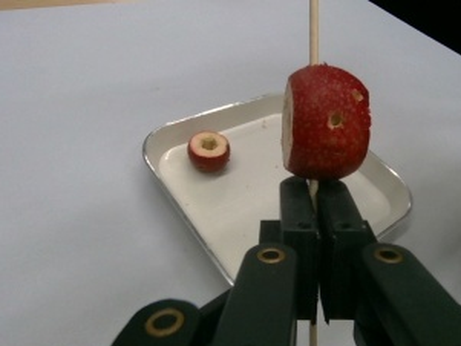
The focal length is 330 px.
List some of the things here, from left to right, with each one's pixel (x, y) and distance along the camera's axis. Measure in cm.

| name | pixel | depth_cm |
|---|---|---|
| red apple | [209, 152] | 22.2 |
| white metal tray | [224, 212] | 21.4 |
| red apple | [325, 115] | 10.6 |

